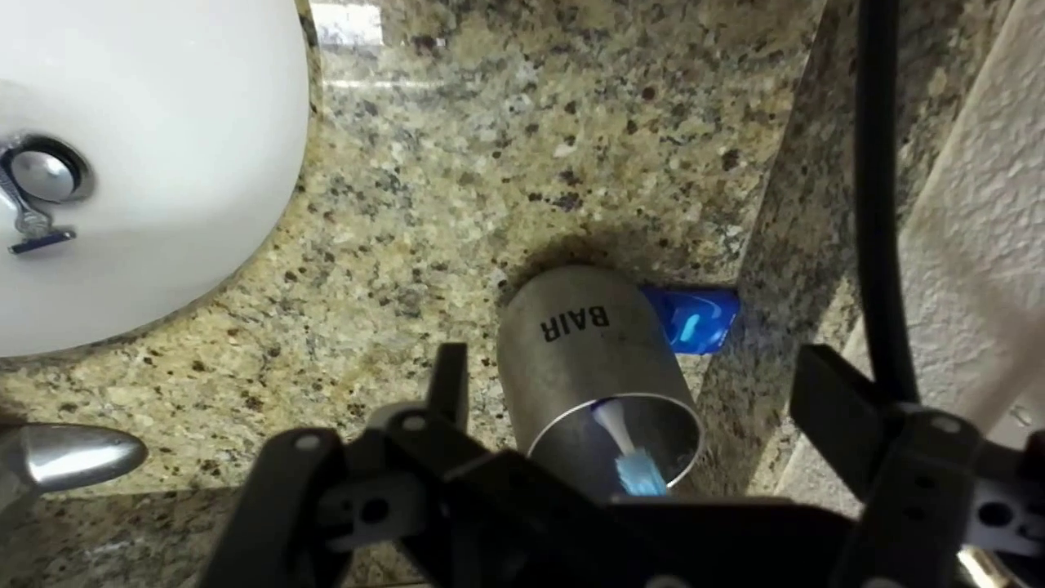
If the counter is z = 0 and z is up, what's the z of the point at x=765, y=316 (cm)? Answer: Its height is 3.5 cm.
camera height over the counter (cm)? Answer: The camera is at 26.7 cm.
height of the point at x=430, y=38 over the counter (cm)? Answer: Its height is 0.0 cm.
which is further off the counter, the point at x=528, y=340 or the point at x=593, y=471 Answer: It's the point at x=593, y=471.
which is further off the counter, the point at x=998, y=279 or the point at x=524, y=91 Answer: It's the point at x=998, y=279.
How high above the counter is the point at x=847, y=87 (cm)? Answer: Its height is 3.2 cm.
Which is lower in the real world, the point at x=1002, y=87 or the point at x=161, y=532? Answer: It's the point at x=161, y=532.
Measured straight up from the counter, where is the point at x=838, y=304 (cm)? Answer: Its height is 7.3 cm.
